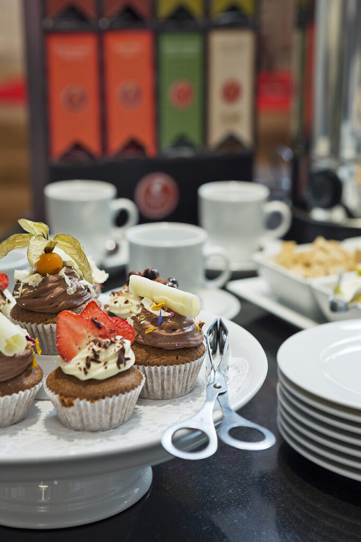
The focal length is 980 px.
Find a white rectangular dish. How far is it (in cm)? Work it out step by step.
Location: (269, 301)
Endpoints: (229, 280), (315, 325)
Size in pixels = sqrt((315 - 229)^2 + (325 - 280)^2) = 97 px
Real size ≈ 10.1 cm
Distance from the camera = focal length * real size / size in pixels = 980 * 10.1 / 97 = 102.0 cm
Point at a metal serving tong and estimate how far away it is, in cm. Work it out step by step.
Location: (208, 407)
Endpoints: (211, 454), (220, 318)
Size in pixels = sqrt((220 - 211)^2 + (454 - 318)^2) = 136 px
Real size ≈ 9.5 cm
Distance from the camera = focal length * real size / size in pixels = 980 * 9.5 / 136 = 68.5 cm
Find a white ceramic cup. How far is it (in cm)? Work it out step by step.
Location: (175, 253)
Endpoints: (125, 234), (229, 274)
Size in pixels = sqrt((229 - 125)^2 + (274 - 234)^2) = 111 px
Real size ≈ 11.1 cm
Distance from the camera = focal length * real size / size in pixels = 980 * 11.1 / 111 = 98.0 cm
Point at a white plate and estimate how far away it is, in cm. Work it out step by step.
Location: (207, 300)
Endpoints: (100, 294), (240, 305)
Size in pixels = sqrt((240 - 100)^2 + (305 - 294)^2) = 140 px
Real size ≈ 14.4 cm
Distance from the camera = focal length * real size / size in pixels = 980 * 14.4 / 140 = 100.8 cm
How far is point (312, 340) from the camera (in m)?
0.82
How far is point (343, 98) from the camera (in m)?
1.31
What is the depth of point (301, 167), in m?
1.32
